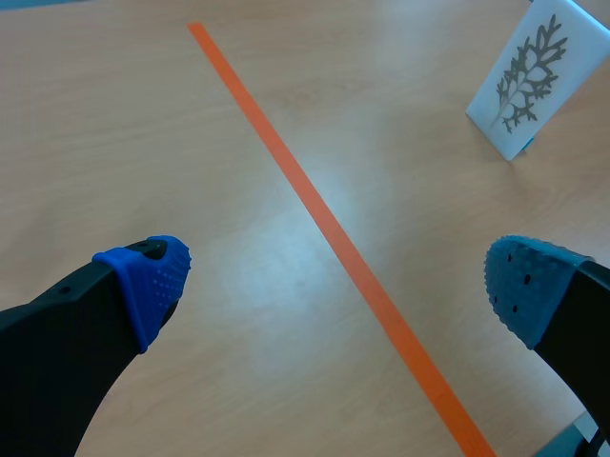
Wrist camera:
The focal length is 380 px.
Query: Roughly how much farther back than the spot at pixel column 239, row 367 is the spot at pixel column 197, row 26?
Result: The spot at pixel column 197, row 26 is farther from the camera than the spot at pixel column 239, row 367 by 20.8 cm.
Query: Am I right that the spot at pixel column 534, row 327 is closer to the camera than the spot at pixel column 38, row 180, or not? Write 1 for yes and 0 for no.
Result: 1
Query: From where this photo was taken, how far away is the spot at pixel column 315, row 397?
Result: From the look of it, the spot at pixel column 315, row 397 is 26.8 cm from the camera.
Query: is the spot at pixel column 481, row 246 further away than 90 cm from cam
Write 1 for yes and 0 for no.
Result: 0
Query: Quick check: how far is the spot at pixel column 534, row 327 from the spot at pixel column 38, row 180?
Result: The straight-line distance between the spot at pixel column 534, row 327 and the spot at pixel column 38, row 180 is 38.9 cm.
Query: Please tell me the depth of the spot at pixel column 167, row 138 as seen from the camera.
Result: In camera coordinates, the spot at pixel column 167, row 138 has a depth of 37.5 cm.
Query: How far is it from the spot at pixel column 167, row 138 over to the spot at pixel column 315, row 397?
Result: In the real scene, the spot at pixel column 167, row 138 and the spot at pixel column 315, row 397 are separated by 28.1 cm, point to point.
